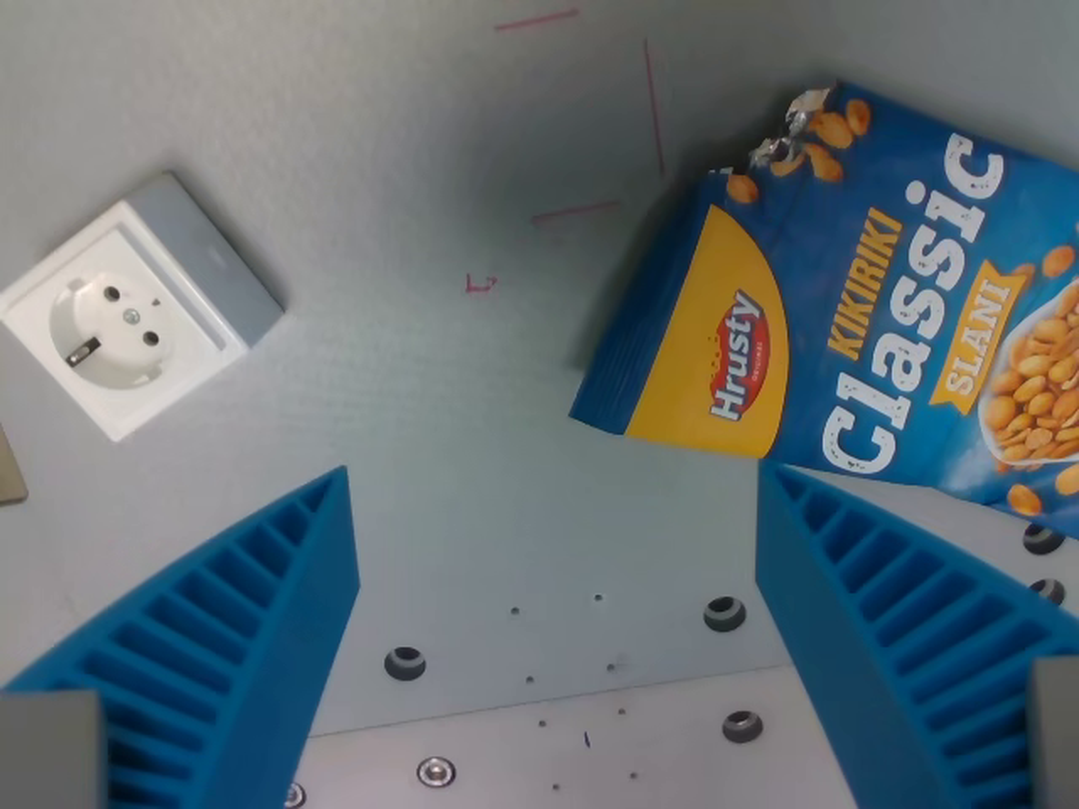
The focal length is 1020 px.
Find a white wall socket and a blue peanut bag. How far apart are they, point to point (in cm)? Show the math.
White wall socket: at (144, 304), depth ≈ 28.8 cm
Blue peanut bag: at (852, 304), depth ≈ 30.4 cm
Gap in the image plane ≈ 20.4 cm
Depth gap = 30.4 - 28.8 = 1.6 cm
Total distance = √(gap in the image plane² + depth gap²) = √(20.4² + 1.6²) = 20.5 cm
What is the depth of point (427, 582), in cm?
36.3
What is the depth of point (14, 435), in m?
0.331
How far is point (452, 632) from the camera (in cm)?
37.2
